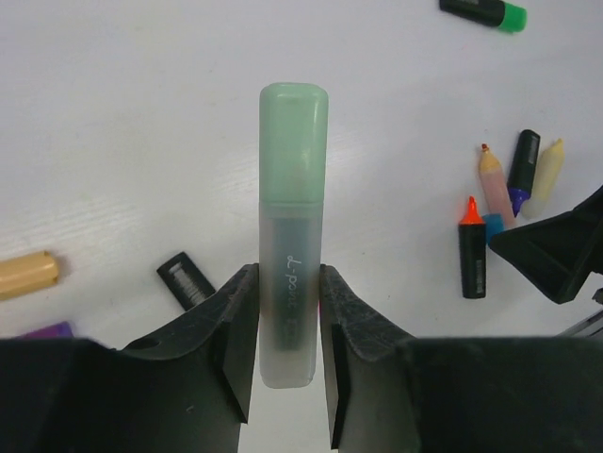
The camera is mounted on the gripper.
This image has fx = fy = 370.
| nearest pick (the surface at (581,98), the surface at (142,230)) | The surface at (142,230). |
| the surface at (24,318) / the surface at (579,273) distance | 14.5 in. |
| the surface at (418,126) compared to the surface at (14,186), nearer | The surface at (14,186). |
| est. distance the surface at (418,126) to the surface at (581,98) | 9.9 in. |
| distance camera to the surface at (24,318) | 9.3 in. |
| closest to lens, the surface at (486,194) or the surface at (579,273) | The surface at (579,273). |
